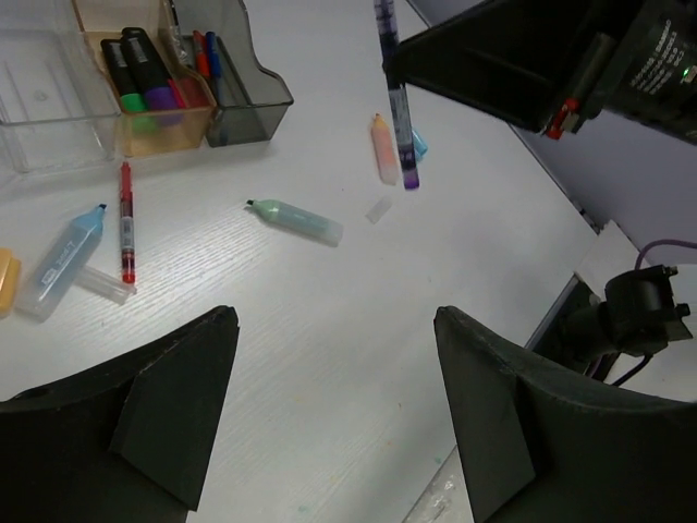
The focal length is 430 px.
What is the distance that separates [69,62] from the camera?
39.7 cm

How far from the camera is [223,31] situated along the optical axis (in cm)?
48.0

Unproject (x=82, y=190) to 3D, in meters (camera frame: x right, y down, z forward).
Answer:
(-0.229, -0.066, 0.359)

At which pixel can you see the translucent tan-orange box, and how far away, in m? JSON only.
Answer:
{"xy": [164, 131], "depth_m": 0.378}

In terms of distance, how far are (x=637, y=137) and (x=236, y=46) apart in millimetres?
607

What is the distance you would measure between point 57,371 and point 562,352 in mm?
540

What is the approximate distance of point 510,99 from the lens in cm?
21.8

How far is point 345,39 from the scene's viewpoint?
0.608 metres

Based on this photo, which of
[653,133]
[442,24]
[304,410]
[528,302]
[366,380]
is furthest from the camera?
[653,133]

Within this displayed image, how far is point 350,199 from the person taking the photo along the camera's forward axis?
49.1 cm

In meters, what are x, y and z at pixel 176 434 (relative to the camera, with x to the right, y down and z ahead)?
(-0.042, 0.040, 0.101)

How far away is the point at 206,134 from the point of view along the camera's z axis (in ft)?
1.397

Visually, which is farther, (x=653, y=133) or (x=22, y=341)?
(x=653, y=133)

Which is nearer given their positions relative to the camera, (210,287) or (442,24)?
(442,24)

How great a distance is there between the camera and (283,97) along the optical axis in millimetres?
427

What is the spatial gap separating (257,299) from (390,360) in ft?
0.481

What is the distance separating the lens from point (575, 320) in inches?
21.32

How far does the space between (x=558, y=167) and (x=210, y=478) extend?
0.733 metres
